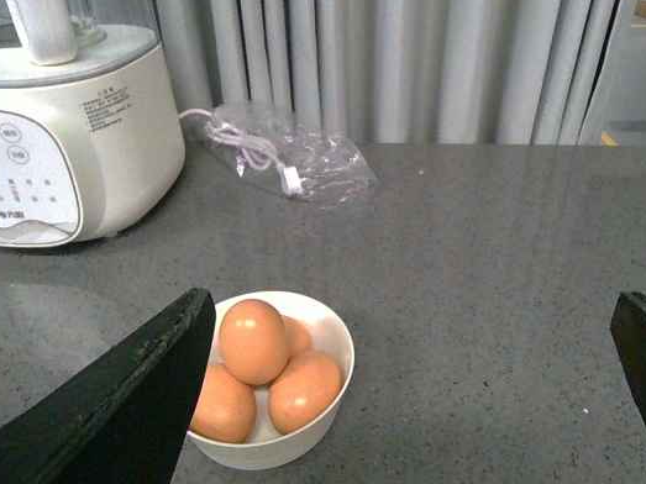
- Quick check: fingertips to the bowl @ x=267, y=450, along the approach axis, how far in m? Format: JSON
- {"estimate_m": 0.081}
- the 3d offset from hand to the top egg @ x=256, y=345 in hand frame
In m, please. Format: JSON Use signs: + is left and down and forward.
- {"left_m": 0.071, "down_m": 0.145, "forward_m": 0.123}
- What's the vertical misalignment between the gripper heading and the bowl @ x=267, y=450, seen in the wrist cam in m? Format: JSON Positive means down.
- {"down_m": 0.178}
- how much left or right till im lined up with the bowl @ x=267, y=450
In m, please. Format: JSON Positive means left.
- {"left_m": 0.060}
